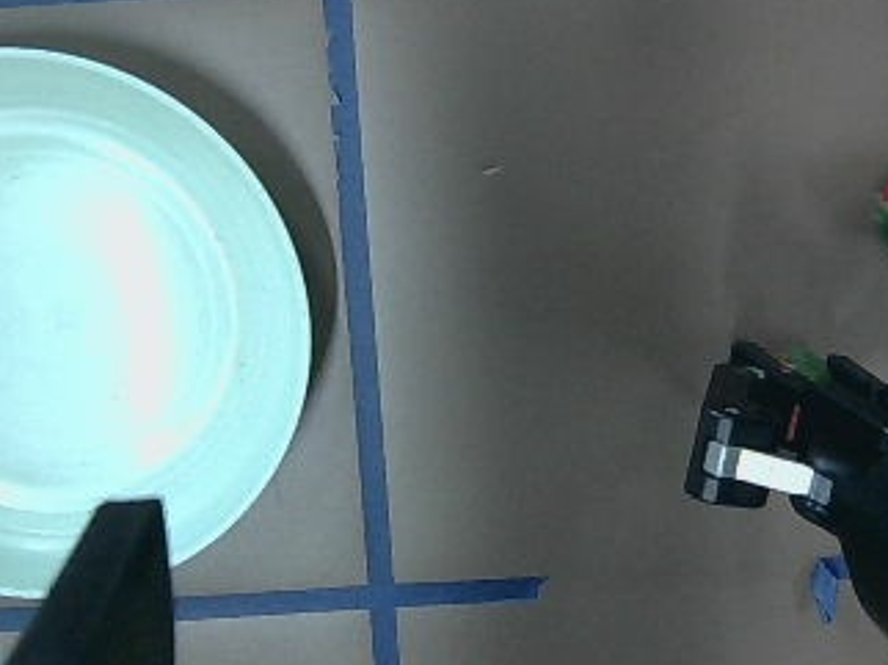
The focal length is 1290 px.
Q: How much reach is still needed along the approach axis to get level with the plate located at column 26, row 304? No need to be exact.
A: Approx. 30 centimeters
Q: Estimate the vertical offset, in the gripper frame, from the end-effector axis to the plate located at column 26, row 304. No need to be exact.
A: Down 6 centimeters
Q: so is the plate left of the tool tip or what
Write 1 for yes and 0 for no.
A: 1
